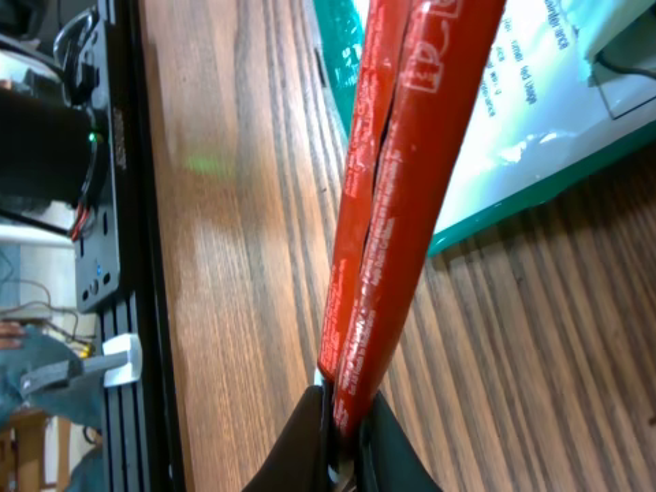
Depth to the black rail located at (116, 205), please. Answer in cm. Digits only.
27.1
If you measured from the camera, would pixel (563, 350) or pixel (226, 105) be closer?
pixel (563, 350)
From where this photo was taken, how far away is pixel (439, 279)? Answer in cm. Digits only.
14.5
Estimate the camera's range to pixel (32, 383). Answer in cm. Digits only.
26.9
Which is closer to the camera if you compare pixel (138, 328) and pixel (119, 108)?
pixel (138, 328)
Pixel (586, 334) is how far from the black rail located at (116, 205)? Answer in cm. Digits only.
25.5
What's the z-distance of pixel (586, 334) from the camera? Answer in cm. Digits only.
11.3
